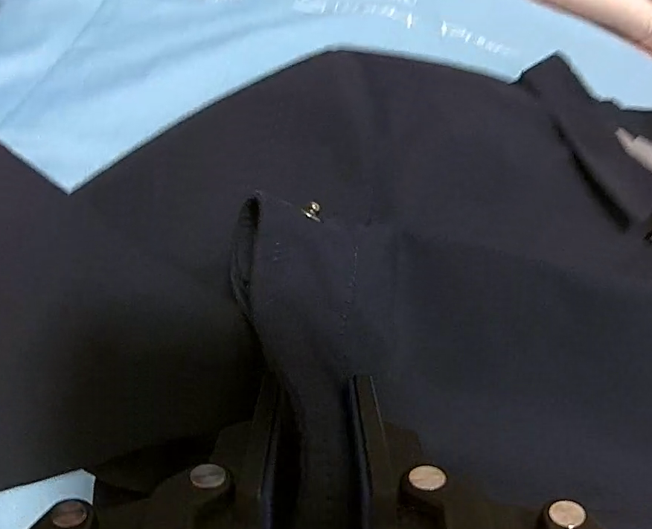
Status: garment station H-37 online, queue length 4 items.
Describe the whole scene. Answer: A dark garment is spread out over a light blue surface, with a folded part of it raised between two black gripper fingers at the bottom of the view. A small shiny metal piece sits at the top of the fold. Part of what looks like a person's skin is visible in the top right corner.
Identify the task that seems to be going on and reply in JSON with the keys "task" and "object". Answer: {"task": "handling or folding a garment", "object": "dark fabric garment"}
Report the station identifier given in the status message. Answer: Station H-37
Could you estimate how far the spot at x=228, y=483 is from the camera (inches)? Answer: 3
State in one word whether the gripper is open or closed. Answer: Open
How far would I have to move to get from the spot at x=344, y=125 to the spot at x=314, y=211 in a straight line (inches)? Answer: 2
